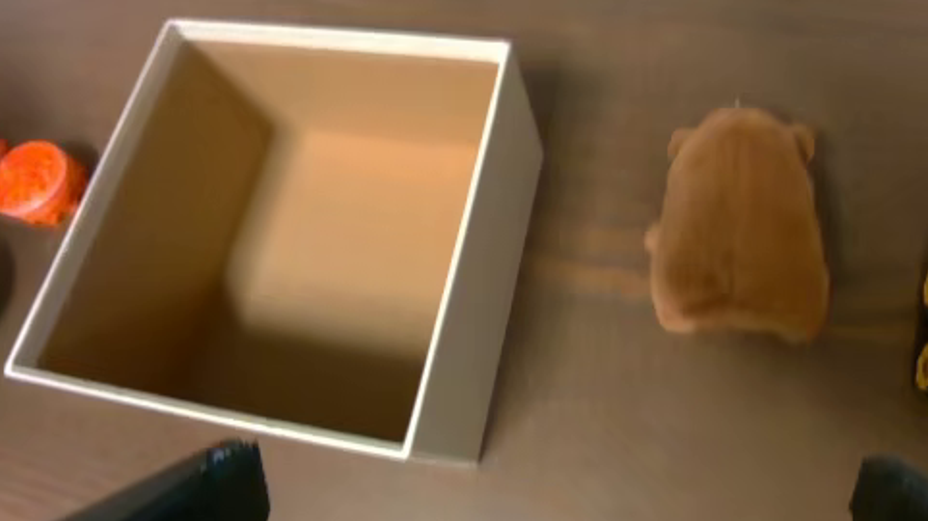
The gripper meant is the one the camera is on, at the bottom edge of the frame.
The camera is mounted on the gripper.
<question>Are my fingertips within 0.42 m of the container at column 274, row 300? Answer yes or no.</question>
<answer>yes</answer>
